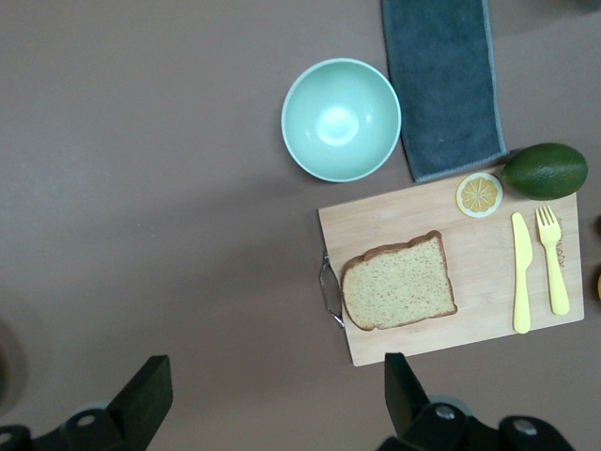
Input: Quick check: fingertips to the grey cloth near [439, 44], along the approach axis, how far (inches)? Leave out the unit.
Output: 11.6
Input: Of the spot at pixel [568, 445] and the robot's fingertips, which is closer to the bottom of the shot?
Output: the spot at pixel [568, 445]
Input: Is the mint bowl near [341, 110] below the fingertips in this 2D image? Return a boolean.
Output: false
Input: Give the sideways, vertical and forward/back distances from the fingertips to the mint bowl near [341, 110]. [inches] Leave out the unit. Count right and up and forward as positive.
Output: 2.4, 6.6, 11.7
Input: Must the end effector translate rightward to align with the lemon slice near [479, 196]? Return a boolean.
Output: true
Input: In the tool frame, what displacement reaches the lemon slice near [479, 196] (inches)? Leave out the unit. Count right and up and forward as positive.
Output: 9.4, 2.5, 12.0
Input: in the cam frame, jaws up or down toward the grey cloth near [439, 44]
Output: up
